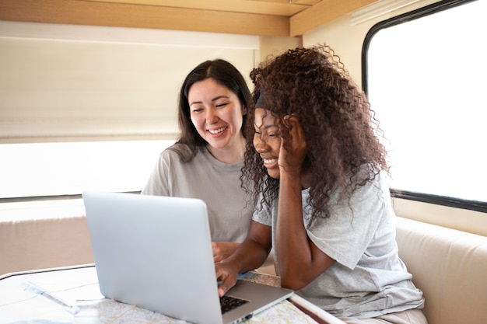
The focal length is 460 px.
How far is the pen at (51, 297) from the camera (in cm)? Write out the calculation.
Opposite edges: (23, 283), (79, 311)
Physical span across the line of sight: about 19.8 cm
Span in pixels = sqrt((79 - 23)^2 + (311 - 283)^2) = 63 px
Depth = focal length * physical span / span in pixels = 460 * 19.8 / 63 = 144.6 cm
